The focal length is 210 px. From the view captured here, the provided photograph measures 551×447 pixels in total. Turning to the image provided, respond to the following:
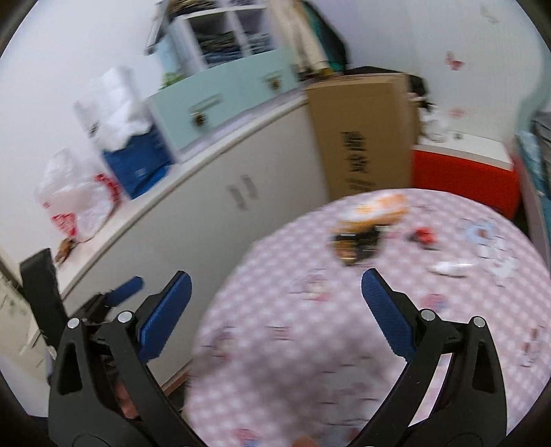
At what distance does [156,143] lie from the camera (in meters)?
0.680

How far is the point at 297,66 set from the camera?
0.917 meters

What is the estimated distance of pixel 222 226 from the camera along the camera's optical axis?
79.3 centimetres

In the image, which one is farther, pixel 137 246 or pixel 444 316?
pixel 137 246

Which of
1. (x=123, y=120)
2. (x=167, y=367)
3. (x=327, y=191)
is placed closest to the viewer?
(x=123, y=120)

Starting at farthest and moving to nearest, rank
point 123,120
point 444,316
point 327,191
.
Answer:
point 327,191 > point 123,120 > point 444,316

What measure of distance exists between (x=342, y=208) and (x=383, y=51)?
4.285ft

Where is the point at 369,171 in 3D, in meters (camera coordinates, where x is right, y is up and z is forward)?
(0.444, 0.194, 0.940)

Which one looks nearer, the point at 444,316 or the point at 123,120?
the point at 444,316

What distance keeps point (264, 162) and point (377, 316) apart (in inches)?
32.41

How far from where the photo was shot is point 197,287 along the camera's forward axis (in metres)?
0.768

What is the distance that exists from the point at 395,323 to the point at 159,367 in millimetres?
1099

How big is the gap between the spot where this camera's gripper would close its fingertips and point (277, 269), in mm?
196

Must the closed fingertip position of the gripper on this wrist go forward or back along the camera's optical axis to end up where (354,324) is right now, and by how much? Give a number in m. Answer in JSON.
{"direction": "forward", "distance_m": 0.084}

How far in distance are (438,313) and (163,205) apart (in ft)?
2.352

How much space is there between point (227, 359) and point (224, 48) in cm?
101.0

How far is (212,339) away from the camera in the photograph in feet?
0.828

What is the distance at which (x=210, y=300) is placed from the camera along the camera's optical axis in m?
0.830

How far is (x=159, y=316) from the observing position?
7.1 cm

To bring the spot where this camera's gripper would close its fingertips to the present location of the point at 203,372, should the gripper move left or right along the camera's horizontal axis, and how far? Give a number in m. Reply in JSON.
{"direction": "left", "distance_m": 0.101}

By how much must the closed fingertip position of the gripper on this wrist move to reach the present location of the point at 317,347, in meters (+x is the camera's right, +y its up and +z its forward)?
(0.046, -0.121, 0.078)

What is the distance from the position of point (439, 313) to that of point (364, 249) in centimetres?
14.1

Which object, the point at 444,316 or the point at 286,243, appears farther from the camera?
the point at 286,243

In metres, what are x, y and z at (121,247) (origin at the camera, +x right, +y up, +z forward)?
(-0.483, -0.111, 0.524)

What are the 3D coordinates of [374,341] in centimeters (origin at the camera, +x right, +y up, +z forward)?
(11.0, -14.6, 18.9)

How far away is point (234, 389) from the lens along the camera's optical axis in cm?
18.7

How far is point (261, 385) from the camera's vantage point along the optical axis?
186mm
